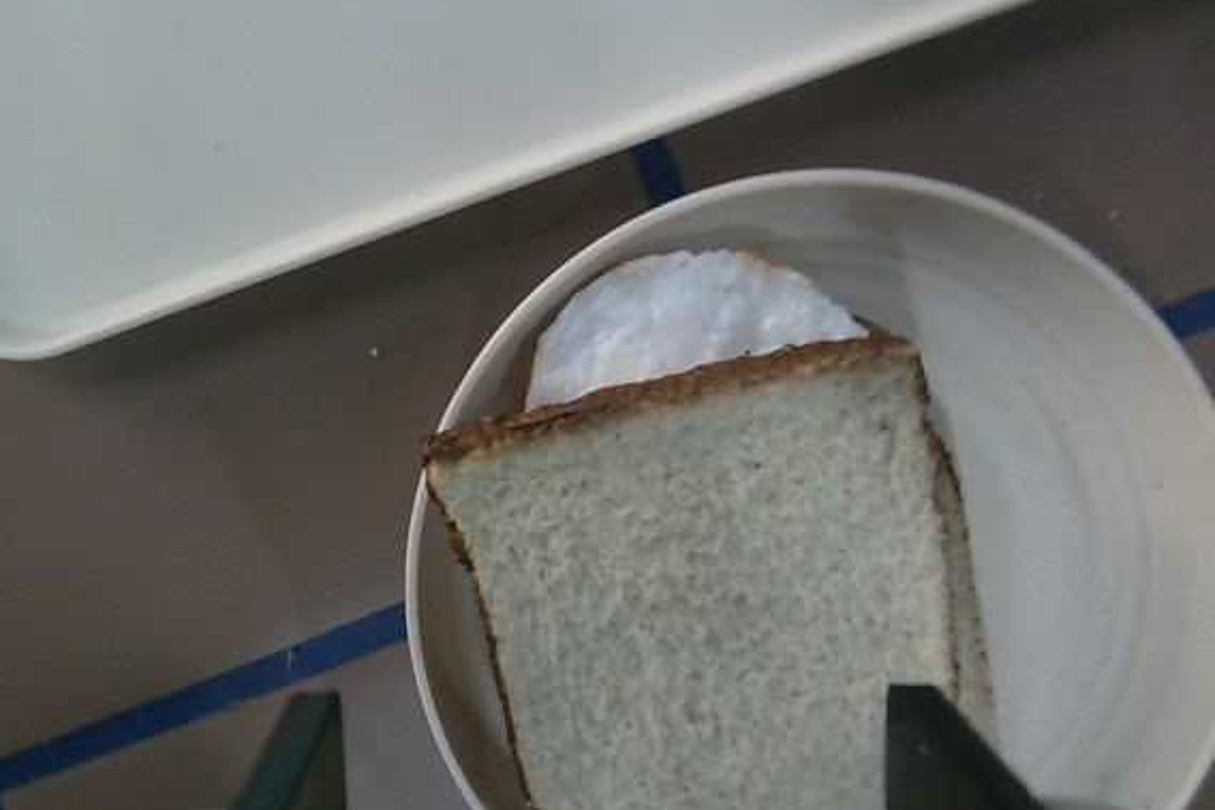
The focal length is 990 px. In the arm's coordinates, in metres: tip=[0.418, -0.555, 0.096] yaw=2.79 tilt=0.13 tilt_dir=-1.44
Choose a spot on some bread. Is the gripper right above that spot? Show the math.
Bread: at (724, 597)
Where the gripper would land: (606, 621)
Gap right in the picture ≈ 0.026 m
Gap up in the picture ≈ 0.005 m
Picture right, in the arm's axes = (cos(yaw), sin(yaw)) = (cos(2.79), sin(2.79)) = (-0.939, 0.344)
Picture up, in the arm's axes = (-sin(yaw), cos(yaw)) = (-0.344, -0.939)
Move = gap right · picture right + gap up · picture up = 0.026 · (-0.939, 0.344) + 0.005 · (-0.344, -0.939) = (-0.026, 0.004) m
New position = tip + move = (0.418, -0.555) + (-0.026, 0.004) = (0.392, -0.551) m
Distance to move = √((-0.026)² + 0.004²) = 0.026 m
Lined up (within 0.02 m)? 0.026 ≥ 0.02, so no
